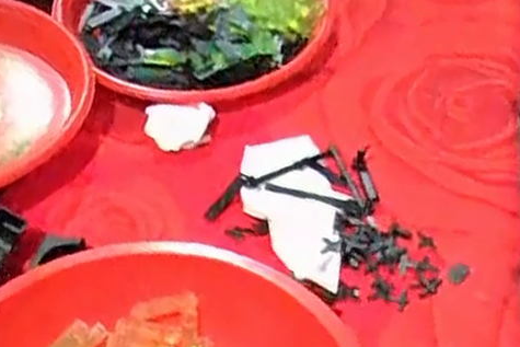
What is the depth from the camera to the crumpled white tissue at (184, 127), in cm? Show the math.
Edge pixels: (145, 114), (215, 114)
True span across the line of sight ~ 5.8 cm
Apparent span = 215 - 145 = 70 px
Focal length ~ 800 px
Distance = focal length * true span / apparent span = 800 * 5.8 / 70 = 66.3 cm
